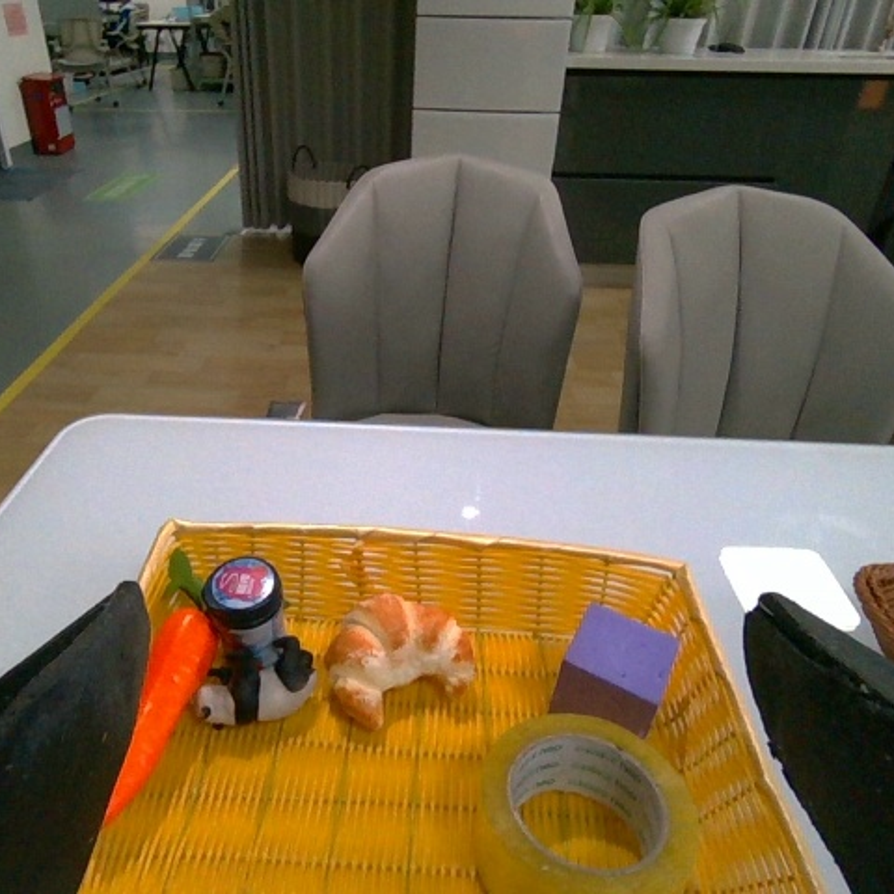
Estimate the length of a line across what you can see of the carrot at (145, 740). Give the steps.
Real size ~ 12.5 cm
Edge pixels: (111, 820), (200, 613)
Size in pixels = sqrt((200 - 111)**2 + (820 - 613)**2) = 225 px
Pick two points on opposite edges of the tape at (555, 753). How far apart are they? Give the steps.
Real size ~ 10.7 cm
Edge pixels: (481, 803), (691, 803)
Size in pixels = 691 - 481 = 210 px
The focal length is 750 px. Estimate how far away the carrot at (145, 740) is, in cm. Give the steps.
Distance from the camera = focal length * real size / size in pixels = 750 * 12.5 / 225 = 41.7 cm
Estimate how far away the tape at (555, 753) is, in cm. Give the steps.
Distance from the camera = focal length * real size / size in pixels = 750 * 10.7 / 210 = 38.2 cm
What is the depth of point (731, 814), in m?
0.400
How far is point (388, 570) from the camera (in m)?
0.538
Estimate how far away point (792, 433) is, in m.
1.024
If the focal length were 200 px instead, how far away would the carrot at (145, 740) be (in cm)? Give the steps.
Distance from the camera = focal length * real size / size in pixels = 200 * 12.5 / 225 = 11.1 cm
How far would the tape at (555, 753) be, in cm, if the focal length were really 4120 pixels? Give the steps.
Distance from the camera = focal length * real size / size in pixels = 4120 * 10.7 / 210 = 209.9 cm
